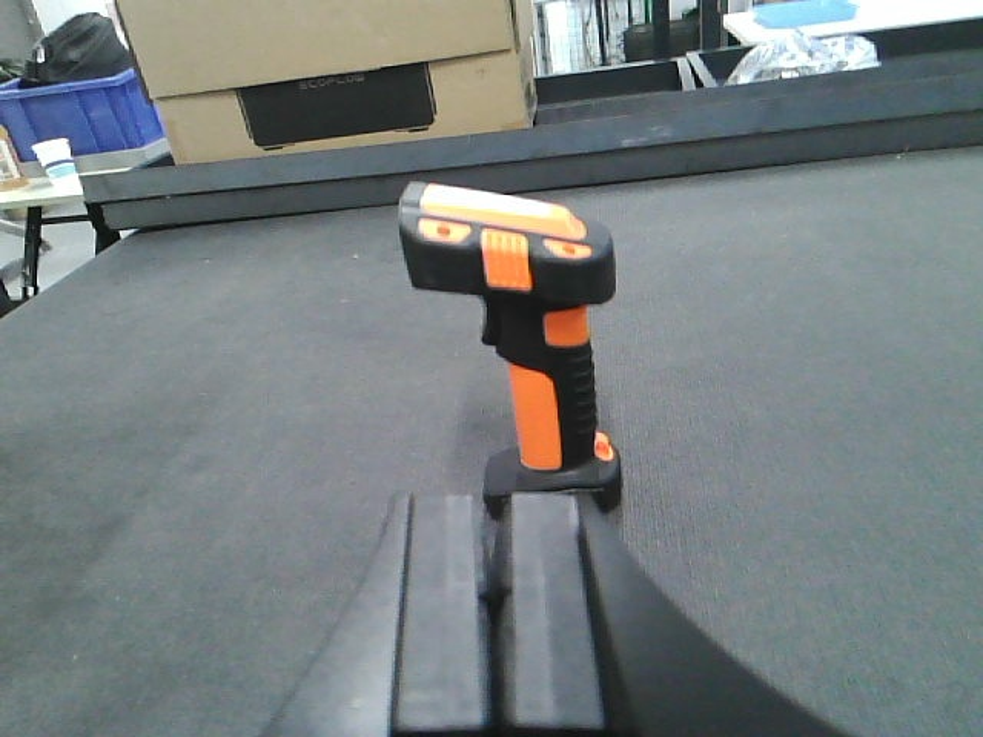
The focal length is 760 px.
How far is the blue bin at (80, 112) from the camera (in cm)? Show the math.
Real span ≈ 15.8 cm
Endpoints: (77, 81), (85, 154)
Span in the image = √((85 - 77)² + (154 - 81)²) = 73 px
Depth = focal length × real span / span in the image = 760 × 15.8 / 73 = 164.5 cm
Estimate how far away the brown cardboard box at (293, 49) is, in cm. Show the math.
Real span ≈ 46.3 cm
Endpoints: (134, 49), (506, 49)
Span in the image = 506 - 134 = 372 px
Depth = focal length × real span / span in the image = 760 × 46.3 / 372 = 94.6 cm
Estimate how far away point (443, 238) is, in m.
0.338
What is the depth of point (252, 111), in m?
0.986
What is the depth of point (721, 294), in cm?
63.2
